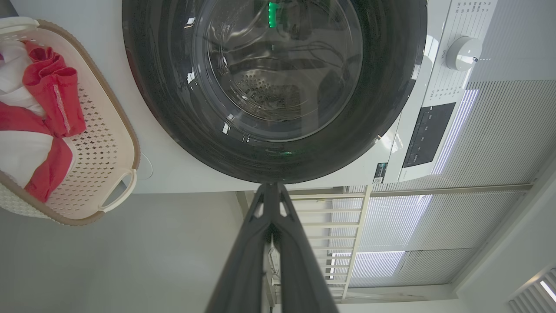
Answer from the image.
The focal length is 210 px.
Give me the range from the camera to the surface at (447, 119). (Unit: metres) Tell me briefly. 0.449 metres or so.
Determine whether the surface at (135, 36) or the surface at (134, 200) is closer to the camera. Answer in a sentence. That would be the surface at (135, 36).
Give me the depth of the surface at (87, 151). (Unit: metres) Tell me briefly. Approximately 0.460 metres.
So how far is the surface at (135, 36) from the surface at (139, 19) (metres)? Tell me briefly. ~0.026 metres
How far is the surface at (107, 179) from me, looking through this camera (metres)? Tell me briefly. 0.428 metres, roughly.
Looking at this photo, is the surface at (139, 19) or the surface at (437, 210) farther from where the picture was taken? Answer in a sentence. That would be the surface at (437, 210).
